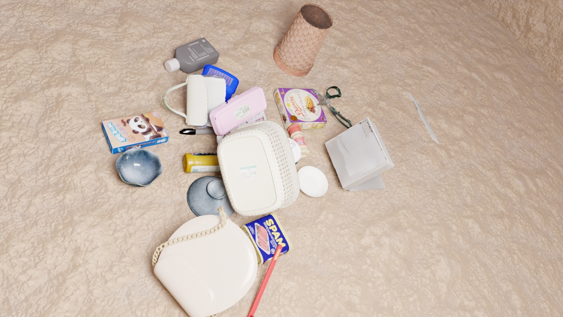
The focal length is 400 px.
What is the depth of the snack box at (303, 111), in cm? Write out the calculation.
Edges: (275, 91), (324, 125)
True size across the view ≈ 20.1 cm
Apparent size = √((324 − 275)² + (125 − 91)²) = 60 px
Distance from the camera = focal length × true size / apparent size = 400 × 20.1 / 60 = 134.0 cm
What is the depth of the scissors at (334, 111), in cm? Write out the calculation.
Edges: (332, 86), (347, 128)
True size across the view ≈ 15.9 cm
Apparent size = √((347 − 332)² + (128 − 86)²) = 45 px
Distance from the camera = focal length × true size / apparent size = 400 × 15.9 / 45 = 141.3 cm
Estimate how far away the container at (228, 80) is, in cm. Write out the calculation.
Edges: (205, 64), (232, 96)
True size across the view ≈ 12.5 cm
Apparent size = √((232 − 205)² + (96 − 64)²) = 42 px
Distance from the camera = focal length × true size / apparent size = 400 × 12.5 / 42 = 119.0 cm
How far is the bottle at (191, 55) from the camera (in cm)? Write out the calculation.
Edges: (165, 68), (214, 48)
True size across the view ≈ 16.9 cm
Apparent size = √((214 − 165)² + (68 − 48)²) = 53 px
Distance from the camera = focal length × true size / apparent size = 400 × 16.9 / 53 = 127.5 cm
